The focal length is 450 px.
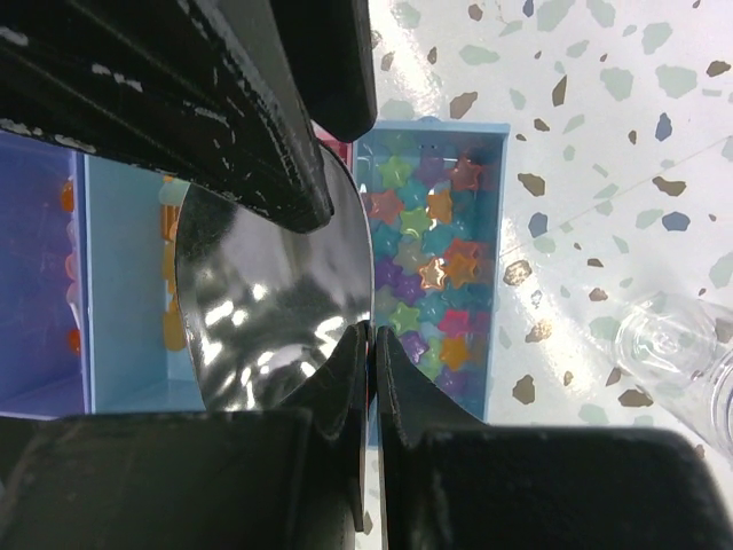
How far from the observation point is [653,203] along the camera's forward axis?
10.71 inches

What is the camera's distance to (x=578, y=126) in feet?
0.90

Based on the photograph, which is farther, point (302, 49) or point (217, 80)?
point (302, 49)

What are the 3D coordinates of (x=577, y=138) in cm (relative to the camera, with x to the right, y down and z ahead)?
(12.4, -8.8, 27.4)

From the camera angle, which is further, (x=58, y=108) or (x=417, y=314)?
(x=417, y=314)

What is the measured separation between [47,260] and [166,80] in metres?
0.30

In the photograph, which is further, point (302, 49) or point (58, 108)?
point (302, 49)

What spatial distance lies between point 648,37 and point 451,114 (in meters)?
0.12

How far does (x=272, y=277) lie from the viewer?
15.2 centimetres

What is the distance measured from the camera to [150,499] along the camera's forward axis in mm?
31

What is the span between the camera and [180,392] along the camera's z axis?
29.7 cm

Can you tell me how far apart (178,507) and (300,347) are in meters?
0.13

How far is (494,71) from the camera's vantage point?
0.28 metres

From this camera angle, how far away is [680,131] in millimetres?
266

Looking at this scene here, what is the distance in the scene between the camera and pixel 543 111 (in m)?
0.28

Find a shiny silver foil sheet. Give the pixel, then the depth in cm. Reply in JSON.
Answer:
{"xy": [275, 309], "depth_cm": 15.5}

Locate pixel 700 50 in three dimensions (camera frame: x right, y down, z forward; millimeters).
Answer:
(189, -135, 260)

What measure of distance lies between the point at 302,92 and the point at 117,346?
0.741 feet
